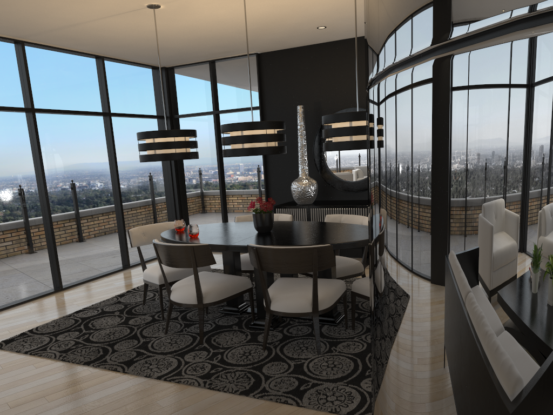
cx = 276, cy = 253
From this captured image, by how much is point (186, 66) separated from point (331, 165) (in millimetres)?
2606

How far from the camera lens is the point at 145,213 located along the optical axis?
6.82 metres

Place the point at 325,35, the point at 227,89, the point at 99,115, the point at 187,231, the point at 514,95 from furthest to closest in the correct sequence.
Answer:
the point at 227,89, the point at 99,115, the point at 325,35, the point at 187,231, the point at 514,95

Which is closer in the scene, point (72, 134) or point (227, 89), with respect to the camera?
point (72, 134)

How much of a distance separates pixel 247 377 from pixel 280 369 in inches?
9.3

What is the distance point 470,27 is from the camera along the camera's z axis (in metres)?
0.24

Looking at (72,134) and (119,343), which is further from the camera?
(72,134)

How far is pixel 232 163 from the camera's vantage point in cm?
687

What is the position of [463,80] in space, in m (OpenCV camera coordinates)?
(0.10, -0.09, 0.25)

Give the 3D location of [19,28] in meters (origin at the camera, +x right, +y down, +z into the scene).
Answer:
(-2.47, -2.15, 4.58)

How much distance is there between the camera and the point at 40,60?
17.2ft

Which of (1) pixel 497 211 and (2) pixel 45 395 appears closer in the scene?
(1) pixel 497 211

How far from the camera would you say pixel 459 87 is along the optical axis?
26 cm

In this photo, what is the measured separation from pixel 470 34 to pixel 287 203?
599 centimetres

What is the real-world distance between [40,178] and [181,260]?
2.69 m

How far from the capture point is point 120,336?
3952 millimetres

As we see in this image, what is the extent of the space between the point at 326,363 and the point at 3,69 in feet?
14.5

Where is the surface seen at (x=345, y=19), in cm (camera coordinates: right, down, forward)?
(71, -242, 494)

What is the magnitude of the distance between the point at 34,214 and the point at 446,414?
18.7 ft

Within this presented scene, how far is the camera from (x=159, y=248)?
3715mm

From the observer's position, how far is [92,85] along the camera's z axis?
5.89m

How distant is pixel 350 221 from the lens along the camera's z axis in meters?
4.55

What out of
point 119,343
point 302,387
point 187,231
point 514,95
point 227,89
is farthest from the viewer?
point 227,89
